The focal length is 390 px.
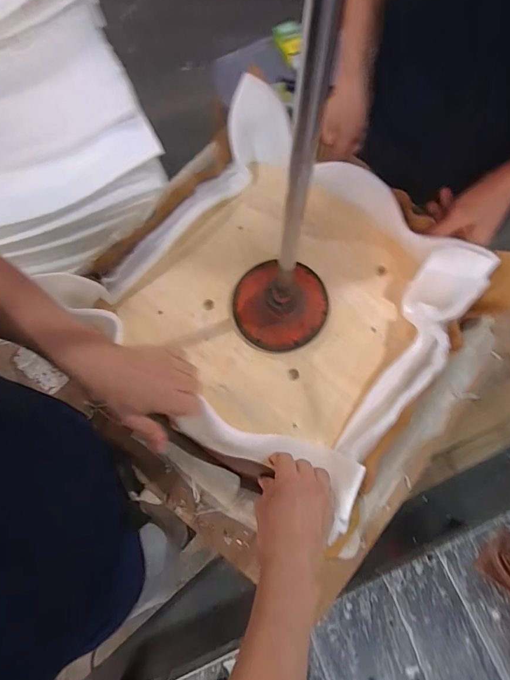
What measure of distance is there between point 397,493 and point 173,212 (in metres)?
0.557

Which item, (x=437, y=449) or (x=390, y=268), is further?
(x=437, y=449)

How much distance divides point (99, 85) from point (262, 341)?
1013 mm

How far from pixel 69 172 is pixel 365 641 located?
53.26 inches

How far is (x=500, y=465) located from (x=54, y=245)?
183.5 cm

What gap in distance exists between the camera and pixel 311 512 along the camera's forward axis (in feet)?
1.370

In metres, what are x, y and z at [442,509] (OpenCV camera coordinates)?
(0.768, 0.693, 1.556)

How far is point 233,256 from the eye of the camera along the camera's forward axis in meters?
0.638

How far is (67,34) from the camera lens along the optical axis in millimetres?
1159

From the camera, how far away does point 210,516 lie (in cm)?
56.1

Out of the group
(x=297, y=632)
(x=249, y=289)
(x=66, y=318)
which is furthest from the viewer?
(x=249, y=289)

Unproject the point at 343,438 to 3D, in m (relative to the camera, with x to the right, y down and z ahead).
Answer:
(0.128, 0.142, 0.551)

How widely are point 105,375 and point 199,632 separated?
4.313ft

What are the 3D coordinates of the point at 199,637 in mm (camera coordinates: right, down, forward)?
(-192, 1035, 1293)

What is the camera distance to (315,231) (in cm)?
63.3

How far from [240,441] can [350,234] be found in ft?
1.198

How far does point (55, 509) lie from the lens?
18.51 inches

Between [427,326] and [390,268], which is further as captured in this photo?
[390,268]

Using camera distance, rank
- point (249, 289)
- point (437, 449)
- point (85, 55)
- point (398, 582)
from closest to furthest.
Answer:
point (249, 289), point (398, 582), point (85, 55), point (437, 449)

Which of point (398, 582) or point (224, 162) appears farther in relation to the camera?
point (398, 582)

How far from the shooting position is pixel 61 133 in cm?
111.9

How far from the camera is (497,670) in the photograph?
2.407ft

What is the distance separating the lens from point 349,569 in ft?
1.788
